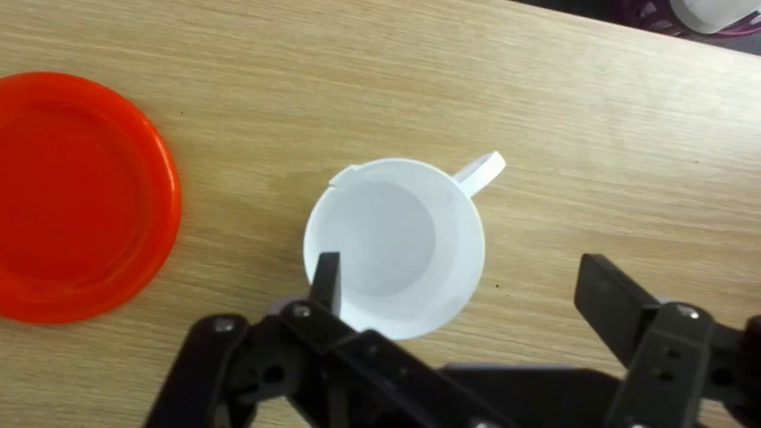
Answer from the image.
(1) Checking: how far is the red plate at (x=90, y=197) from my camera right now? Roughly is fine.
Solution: 244 mm
